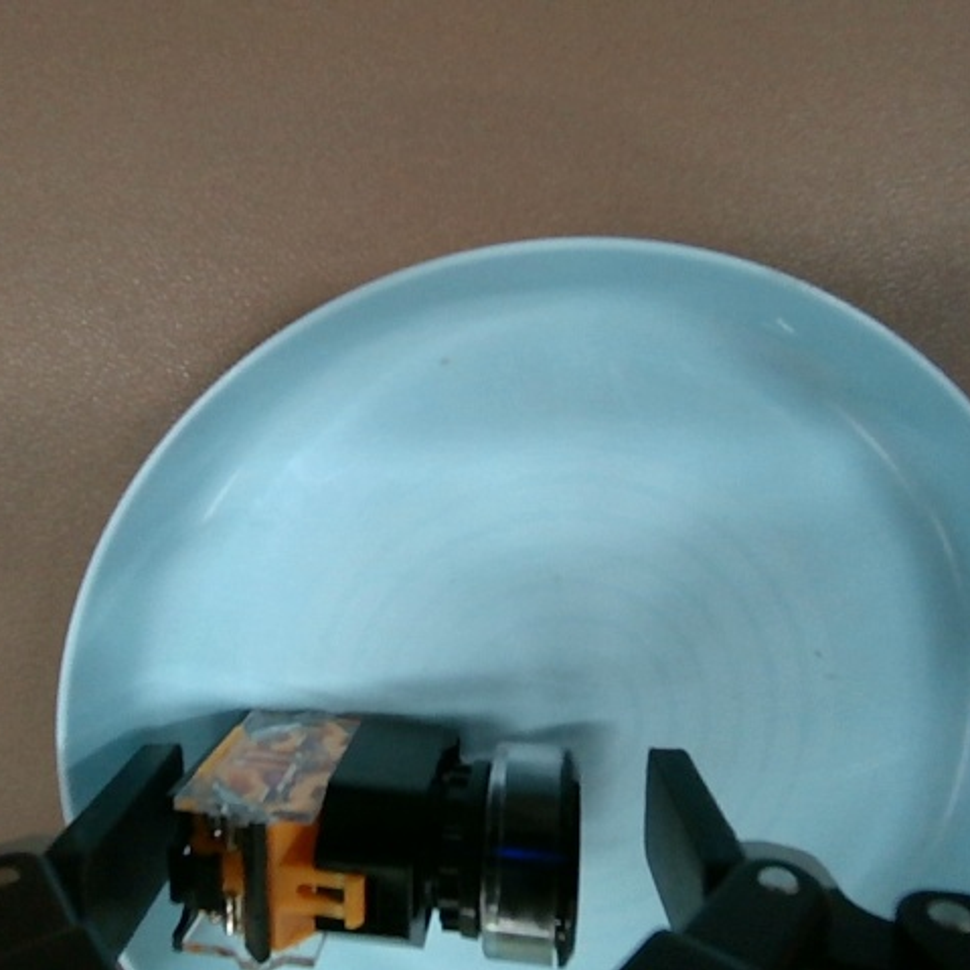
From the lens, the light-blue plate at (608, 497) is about 149 mm away.
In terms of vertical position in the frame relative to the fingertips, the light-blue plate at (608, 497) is further up.
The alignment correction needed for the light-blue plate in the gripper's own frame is 38 mm right and 63 mm up.
